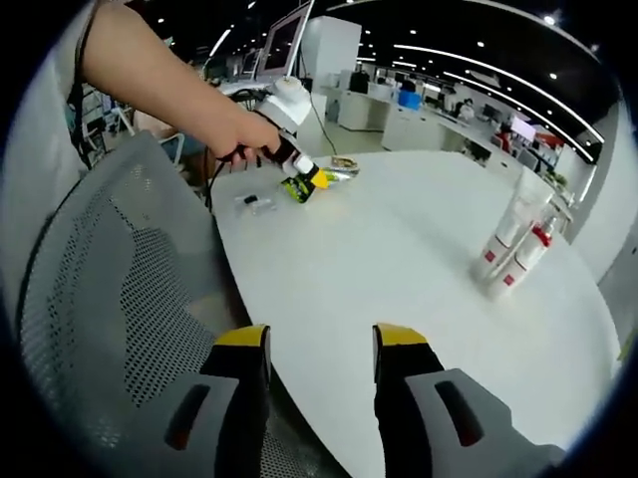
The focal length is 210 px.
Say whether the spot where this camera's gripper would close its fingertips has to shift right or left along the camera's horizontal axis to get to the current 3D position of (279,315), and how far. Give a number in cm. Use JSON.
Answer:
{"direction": "left", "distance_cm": 5.5}

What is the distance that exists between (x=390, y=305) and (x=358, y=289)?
44 mm

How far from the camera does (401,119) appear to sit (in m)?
2.45

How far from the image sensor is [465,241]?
1.103ft

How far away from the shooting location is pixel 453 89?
377.1cm

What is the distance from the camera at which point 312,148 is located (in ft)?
6.81

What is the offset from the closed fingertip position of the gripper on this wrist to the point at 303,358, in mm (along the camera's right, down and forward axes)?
(-28, 63, 49)

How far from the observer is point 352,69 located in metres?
3.47

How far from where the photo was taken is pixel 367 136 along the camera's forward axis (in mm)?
3292

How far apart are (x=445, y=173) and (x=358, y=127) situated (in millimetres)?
3335

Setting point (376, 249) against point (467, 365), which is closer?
point (467, 365)

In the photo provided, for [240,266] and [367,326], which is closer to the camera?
[367,326]

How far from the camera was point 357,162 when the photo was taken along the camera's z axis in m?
0.52

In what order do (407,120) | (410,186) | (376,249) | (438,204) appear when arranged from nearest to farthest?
(376,249), (438,204), (410,186), (407,120)

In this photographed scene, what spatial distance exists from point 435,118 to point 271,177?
2.93 meters

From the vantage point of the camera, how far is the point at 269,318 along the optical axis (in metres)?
0.20

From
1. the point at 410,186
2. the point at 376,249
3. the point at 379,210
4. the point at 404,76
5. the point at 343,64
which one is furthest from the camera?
the point at 404,76

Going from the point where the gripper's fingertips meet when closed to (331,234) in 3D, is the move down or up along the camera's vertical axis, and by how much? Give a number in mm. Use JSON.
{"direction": "up", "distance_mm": 56}

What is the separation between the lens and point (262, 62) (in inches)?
20.05

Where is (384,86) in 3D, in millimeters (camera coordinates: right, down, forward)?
(1016, -2382, 2647)

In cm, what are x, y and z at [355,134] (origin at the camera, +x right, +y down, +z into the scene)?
(59.2, -171.1, 328.8)

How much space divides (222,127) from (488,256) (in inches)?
15.60

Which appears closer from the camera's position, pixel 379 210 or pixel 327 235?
pixel 327 235

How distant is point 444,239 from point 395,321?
201mm

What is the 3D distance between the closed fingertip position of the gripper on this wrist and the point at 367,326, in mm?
100

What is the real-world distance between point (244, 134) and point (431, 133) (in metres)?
2.74

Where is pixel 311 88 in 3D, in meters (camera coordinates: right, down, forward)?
(-0.190, -3.053, 3.612)
